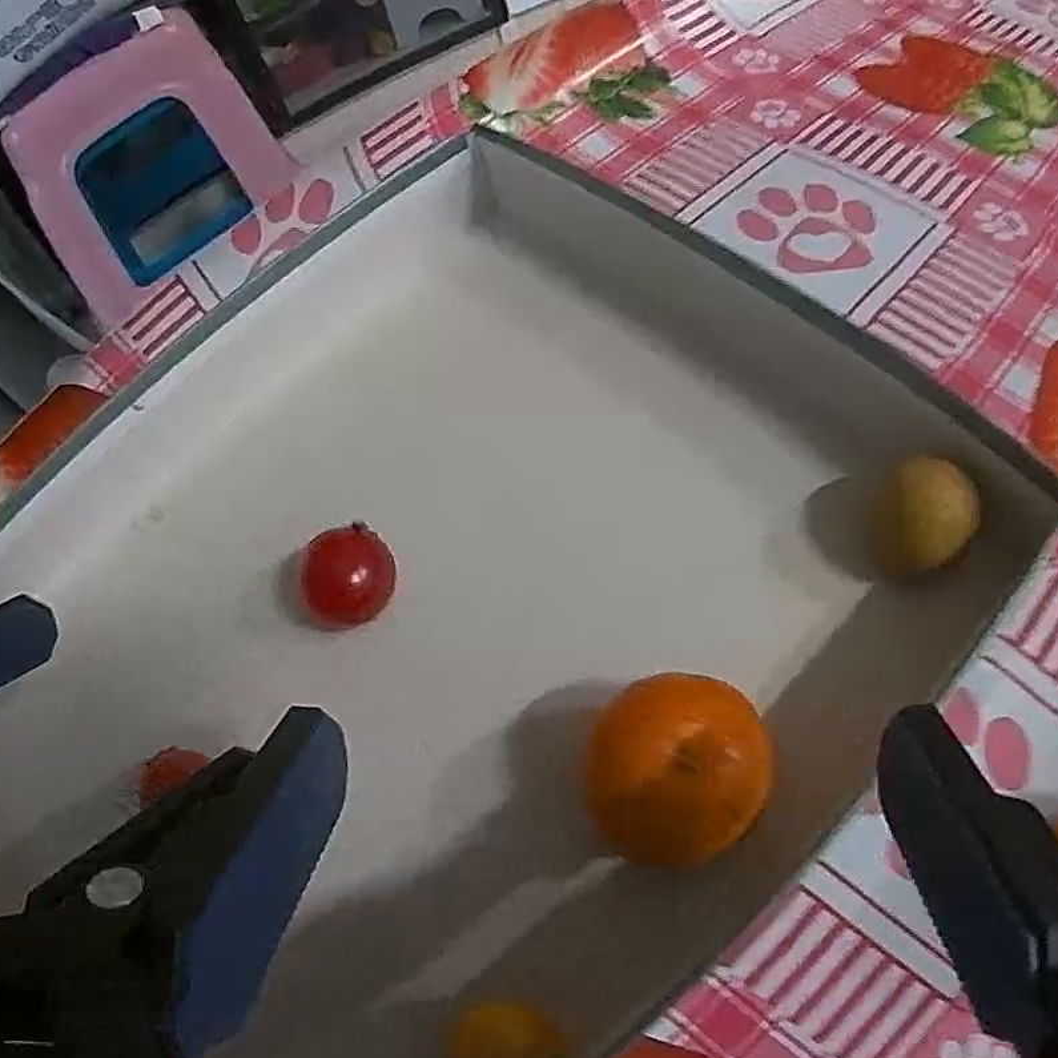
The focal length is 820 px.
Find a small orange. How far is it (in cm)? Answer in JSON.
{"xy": [505, 1054], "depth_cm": 12.6}
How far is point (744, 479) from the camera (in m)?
0.203
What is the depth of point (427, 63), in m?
1.306
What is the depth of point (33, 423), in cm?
20.5
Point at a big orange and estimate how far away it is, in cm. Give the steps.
Location: (678, 768)
Edges: (587, 760), (774, 784)
Apparent size = √((774 - 587)² + (784 - 760)²) = 189 px
Physical size ≈ 3.5 cm
Depth = focal length · physical size / apparent size = 820 · 3.5 / 189 = 15.2 cm
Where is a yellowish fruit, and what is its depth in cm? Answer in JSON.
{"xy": [924, 515], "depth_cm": 17.0}
